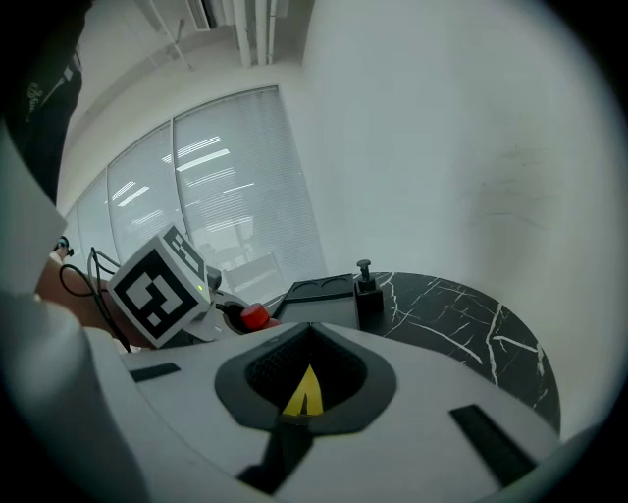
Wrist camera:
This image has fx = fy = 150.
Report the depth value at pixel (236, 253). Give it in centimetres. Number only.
116.5
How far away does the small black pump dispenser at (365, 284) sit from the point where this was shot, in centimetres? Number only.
36.7
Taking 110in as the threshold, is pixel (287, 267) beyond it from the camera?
nope
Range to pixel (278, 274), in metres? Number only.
0.993
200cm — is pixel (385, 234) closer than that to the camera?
yep
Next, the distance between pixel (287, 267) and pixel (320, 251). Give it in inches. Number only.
12.2
